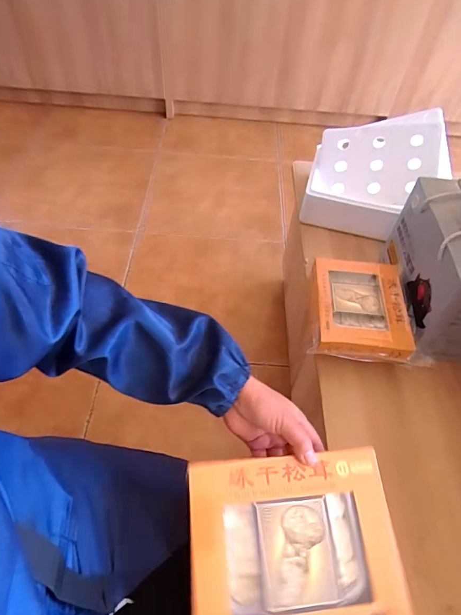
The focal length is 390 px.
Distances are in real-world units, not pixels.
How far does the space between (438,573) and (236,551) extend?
0.321 meters

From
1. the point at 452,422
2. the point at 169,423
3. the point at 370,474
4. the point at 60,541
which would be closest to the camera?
the point at 60,541

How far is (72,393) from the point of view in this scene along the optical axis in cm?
107.7

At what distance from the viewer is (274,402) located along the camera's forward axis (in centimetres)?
40.0

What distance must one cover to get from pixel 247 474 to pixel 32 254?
29.1 cm

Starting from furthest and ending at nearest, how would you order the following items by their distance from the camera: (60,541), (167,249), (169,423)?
(167,249) > (169,423) > (60,541)

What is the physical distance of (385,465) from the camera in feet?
1.929

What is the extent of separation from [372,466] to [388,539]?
7.0cm

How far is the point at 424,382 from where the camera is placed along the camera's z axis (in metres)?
0.678

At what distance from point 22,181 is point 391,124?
142.2 cm

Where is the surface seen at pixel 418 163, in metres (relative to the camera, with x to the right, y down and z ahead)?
(0.405, -0.306, 0.856)

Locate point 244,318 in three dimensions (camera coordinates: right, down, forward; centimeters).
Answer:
(4.7, 4.2, 126.4)

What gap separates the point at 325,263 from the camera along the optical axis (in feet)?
2.420

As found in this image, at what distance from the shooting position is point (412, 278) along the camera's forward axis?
71.7 centimetres

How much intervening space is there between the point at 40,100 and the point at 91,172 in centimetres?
53.8

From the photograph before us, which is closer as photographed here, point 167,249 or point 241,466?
point 241,466

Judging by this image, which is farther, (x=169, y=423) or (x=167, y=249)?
(x=167, y=249)

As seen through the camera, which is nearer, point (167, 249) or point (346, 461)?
point (346, 461)

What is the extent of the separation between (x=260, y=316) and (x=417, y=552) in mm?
841

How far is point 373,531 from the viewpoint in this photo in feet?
1.203

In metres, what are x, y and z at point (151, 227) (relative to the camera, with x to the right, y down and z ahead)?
(-0.307, -0.305, 1.534)

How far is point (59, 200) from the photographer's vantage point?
1608 millimetres

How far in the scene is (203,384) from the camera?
0.380 meters
